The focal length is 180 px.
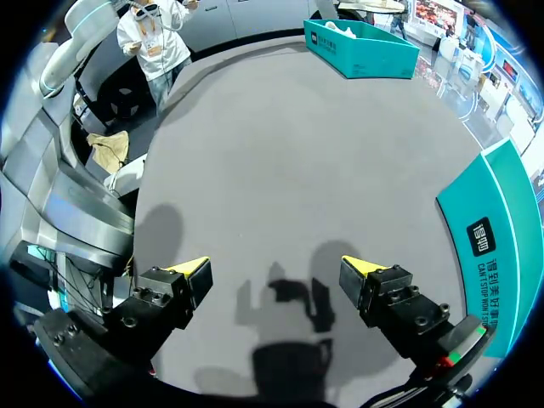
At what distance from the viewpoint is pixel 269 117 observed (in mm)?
379

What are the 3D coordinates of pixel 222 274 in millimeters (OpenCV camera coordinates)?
(-81, 119, 247)

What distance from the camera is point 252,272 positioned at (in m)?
0.243

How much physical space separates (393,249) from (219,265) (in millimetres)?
267

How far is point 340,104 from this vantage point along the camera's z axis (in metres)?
0.372

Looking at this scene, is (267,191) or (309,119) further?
(309,119)

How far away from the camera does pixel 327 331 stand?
188mm

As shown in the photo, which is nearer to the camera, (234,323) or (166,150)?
(234,323)

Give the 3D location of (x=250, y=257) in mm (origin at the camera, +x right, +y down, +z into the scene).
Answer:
(-37, 92, 253)

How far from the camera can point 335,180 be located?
0.287 metres

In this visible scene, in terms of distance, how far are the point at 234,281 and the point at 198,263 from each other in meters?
0.170

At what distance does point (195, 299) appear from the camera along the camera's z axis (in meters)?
0.078

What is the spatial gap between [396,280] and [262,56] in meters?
0.809

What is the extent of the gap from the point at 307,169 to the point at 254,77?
1.305ft

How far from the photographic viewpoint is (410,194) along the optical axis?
0.253 m

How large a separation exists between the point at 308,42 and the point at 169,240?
2.730ft

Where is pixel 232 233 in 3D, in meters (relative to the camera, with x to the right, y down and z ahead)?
(-0.068, 0.059, 0.274)

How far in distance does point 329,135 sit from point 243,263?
28.0 cm

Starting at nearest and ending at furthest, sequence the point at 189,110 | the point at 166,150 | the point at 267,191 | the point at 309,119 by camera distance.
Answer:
the point at 267,191 → the point at 309,119 → the point at 166,150 → the point at 189,110

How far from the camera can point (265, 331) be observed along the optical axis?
0.656 feet

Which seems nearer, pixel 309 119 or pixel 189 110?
pixel 309 119

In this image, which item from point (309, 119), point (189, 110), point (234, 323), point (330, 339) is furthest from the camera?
point (189, 110)

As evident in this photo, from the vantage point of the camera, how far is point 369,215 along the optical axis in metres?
0.252
